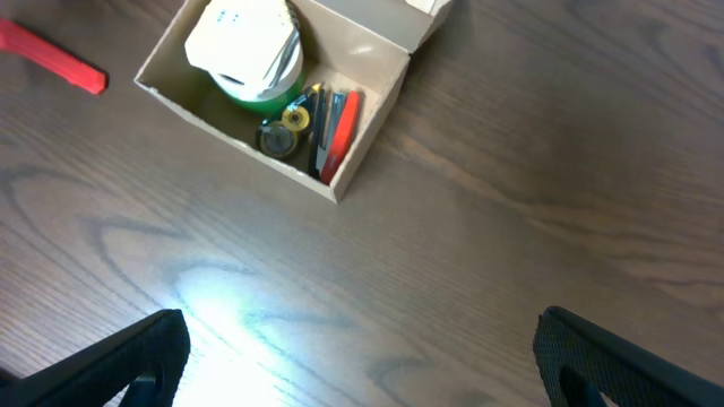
The in-plane displacement between the gripper axis and the box seen at (363, 34) amounts to 0.2 centimeters right and 7.1 centimeters up.
Measured from the camera, the box seen at (363, 34) is 32.0 centimeters away.
